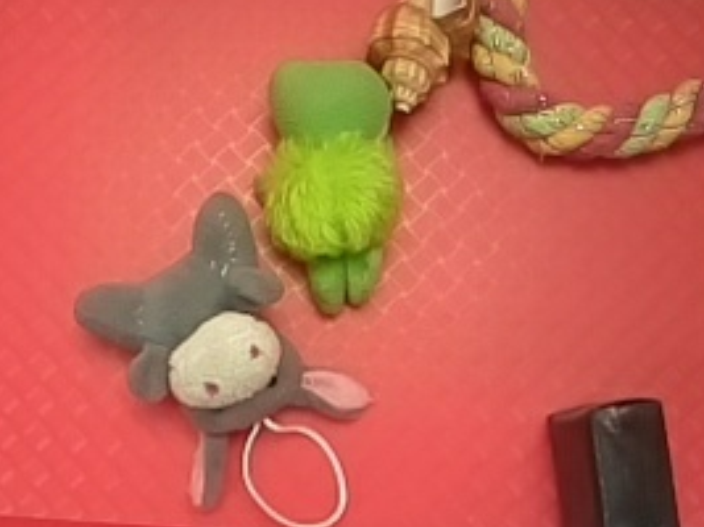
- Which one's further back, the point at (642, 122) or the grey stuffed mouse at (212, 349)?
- the point at (642, 122)
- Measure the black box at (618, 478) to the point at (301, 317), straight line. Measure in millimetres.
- 108 mm
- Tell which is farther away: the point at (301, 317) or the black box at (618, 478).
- the point at (301, 317)
